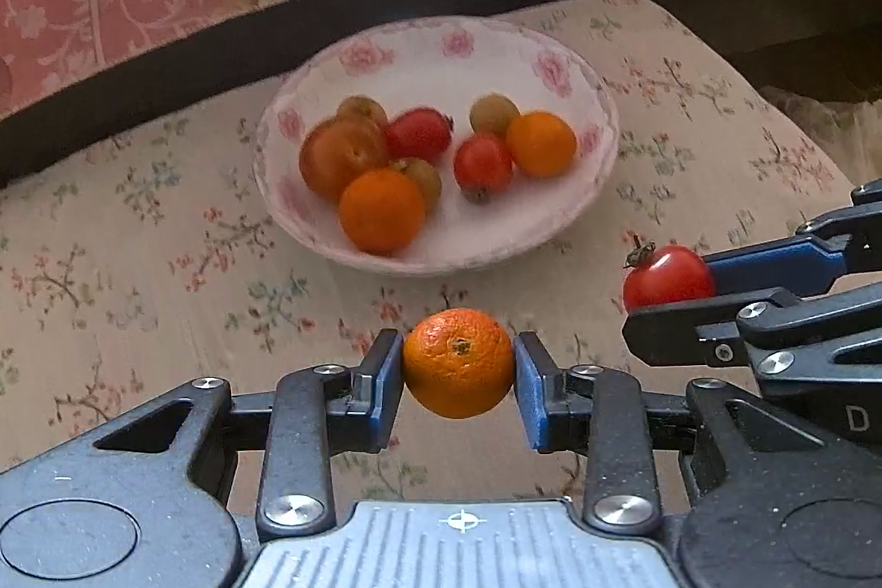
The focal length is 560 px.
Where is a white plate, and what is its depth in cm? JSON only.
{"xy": [445, 63], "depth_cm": 32.7}
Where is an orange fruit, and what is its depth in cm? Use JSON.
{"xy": [457, 360], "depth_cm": 13.6}
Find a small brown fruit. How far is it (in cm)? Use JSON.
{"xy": [490, 114], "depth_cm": 27.7}
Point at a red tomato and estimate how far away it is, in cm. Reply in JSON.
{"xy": [673, 272], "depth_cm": 15.8}
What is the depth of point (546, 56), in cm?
30.4
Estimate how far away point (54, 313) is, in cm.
23.8
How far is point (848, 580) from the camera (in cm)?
4.0
